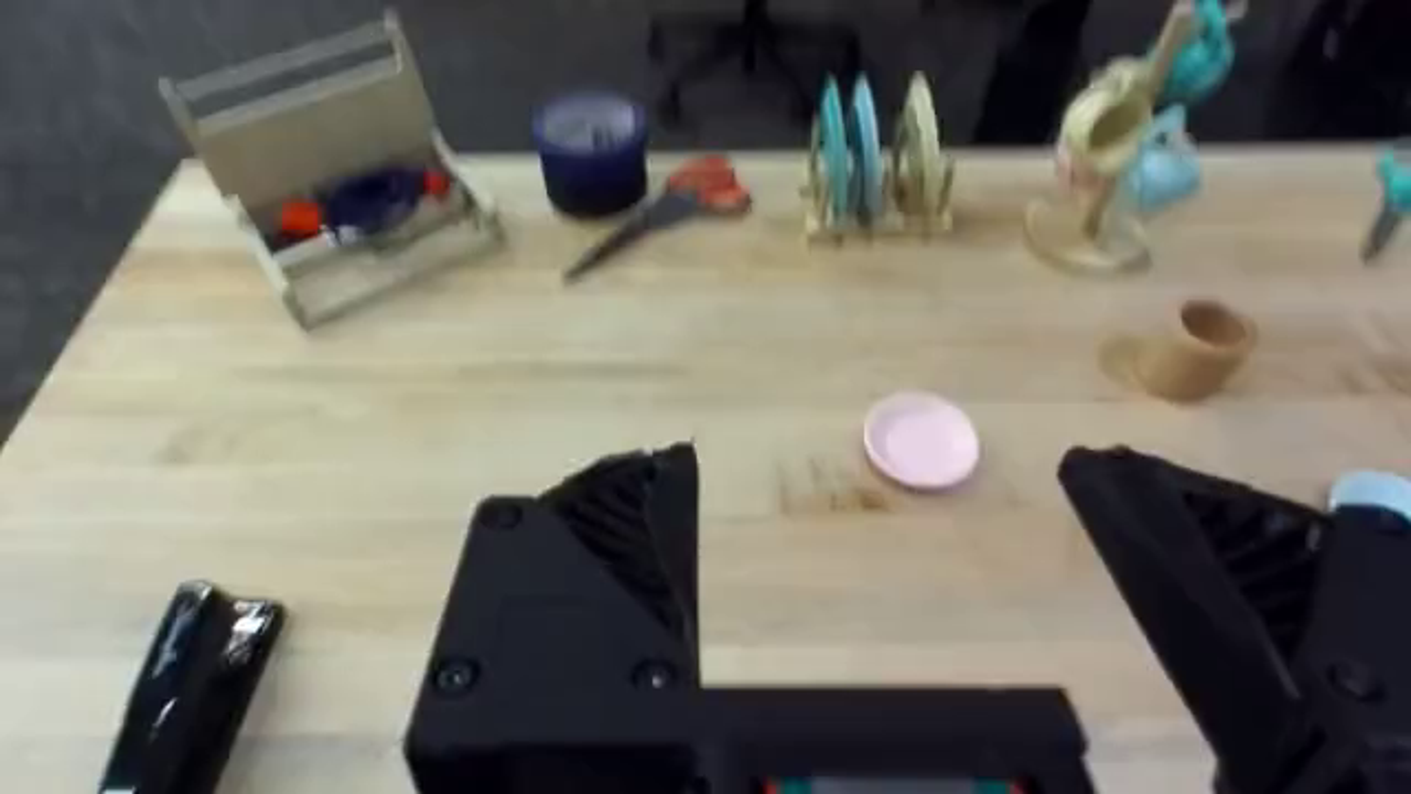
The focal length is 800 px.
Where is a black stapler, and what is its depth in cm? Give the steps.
Location: (190, 684)
Edge pixels: (137, 677), (244, 719)
Span in pixels = √((244 - 137)² + (719 - 677)²) = 115 px
Real span ≈ 6.2 cm
Depth = focal length × real span / span in pixels = 800 × 6.2 / 115 = 43.1 cm
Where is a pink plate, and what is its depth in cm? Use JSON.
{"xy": [920, 442], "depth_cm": 56.2}
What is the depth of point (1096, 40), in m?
2.60
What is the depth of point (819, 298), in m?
0.66
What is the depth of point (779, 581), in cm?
50.4
